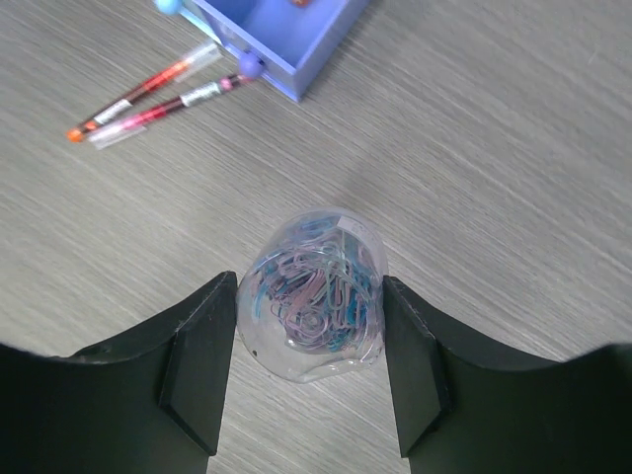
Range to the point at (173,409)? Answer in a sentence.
The distance between the lens and the point at (173,409) is 8 centimetres.
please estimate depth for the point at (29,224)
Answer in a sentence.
The estimated depth of the point at (29,224) from the camera is 32 centimetres.
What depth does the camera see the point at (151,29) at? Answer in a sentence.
The scene depth at the point at (151,29) is 31 centimetres.
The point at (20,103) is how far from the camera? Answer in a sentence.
The camera sees the point at (20,103) at a depth of 32 centimetres.
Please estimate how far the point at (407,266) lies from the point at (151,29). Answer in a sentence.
The segment joining the point at (407,266) and the point at (151,29) has a length of 28 centimetres.
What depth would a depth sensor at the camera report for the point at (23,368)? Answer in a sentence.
The point at (23,368) sits 4 centimetres from the camera.
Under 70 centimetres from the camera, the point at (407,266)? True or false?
True.
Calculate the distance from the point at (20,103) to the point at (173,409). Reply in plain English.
Straight-line distance, the point at (20,103) to the point at (173,409): 35 centimetres.
